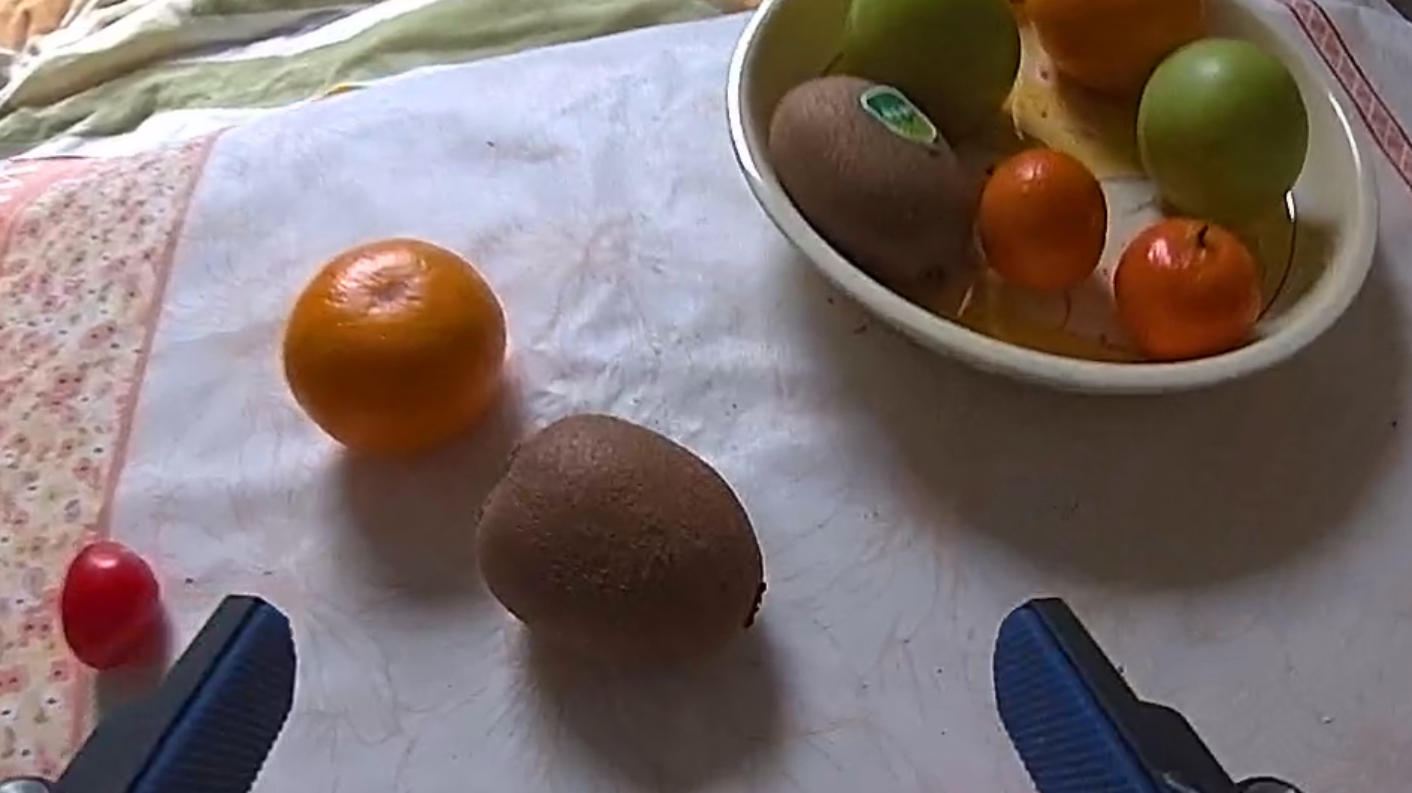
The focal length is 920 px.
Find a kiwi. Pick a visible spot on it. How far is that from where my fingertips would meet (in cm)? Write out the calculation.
Where the fingertips would meet: pixel (645, 611), depth ≈ 12.9 cm
Kiwi: pixel (620, 539), depth ≈ 18.0 cm
Ahead = object depth - fingertip depth = 18.0 - 12.9 = 5.1 cm
Right of the fingertips ≈ -0.5 cm
Down from the fingertips ≈ -0.1 cm
Total distance = √(ahead² + right² + down²) = √(5.1² + (-0.5)² + (-0.1)²) = 5.1 cm
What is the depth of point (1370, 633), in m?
0.165
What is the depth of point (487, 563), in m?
0.191
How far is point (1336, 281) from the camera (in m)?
0.185
